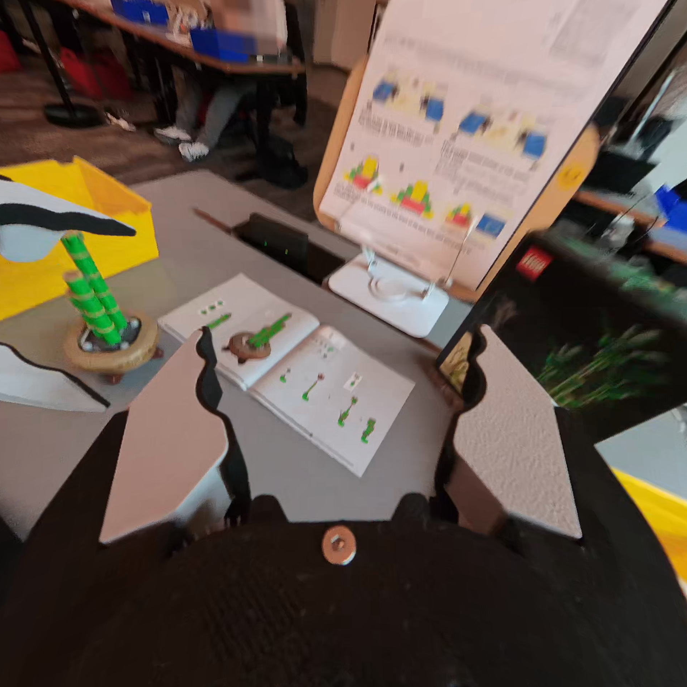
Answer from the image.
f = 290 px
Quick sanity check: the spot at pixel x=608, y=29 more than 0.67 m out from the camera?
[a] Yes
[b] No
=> [b]
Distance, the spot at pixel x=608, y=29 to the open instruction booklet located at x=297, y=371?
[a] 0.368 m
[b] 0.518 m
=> [b]
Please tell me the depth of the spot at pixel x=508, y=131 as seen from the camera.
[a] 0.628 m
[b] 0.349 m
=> [b]
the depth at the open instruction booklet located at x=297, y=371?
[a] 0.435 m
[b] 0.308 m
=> [a]
